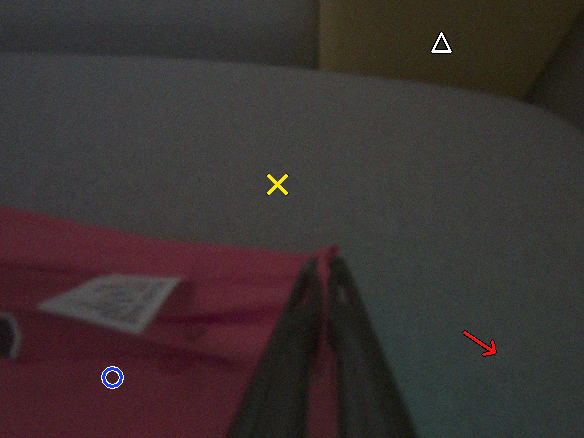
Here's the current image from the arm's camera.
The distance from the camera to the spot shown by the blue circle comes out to one hundred twenty-eight millimetres.
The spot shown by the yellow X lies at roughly one hundred ninety-eight millimetres from the camera.
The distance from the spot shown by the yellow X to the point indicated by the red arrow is one hundred fifty-six millimetres.
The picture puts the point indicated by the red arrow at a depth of one hundred thirty-seven millimetres.
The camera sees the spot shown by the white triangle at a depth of three hundred sixty-four millimetres.
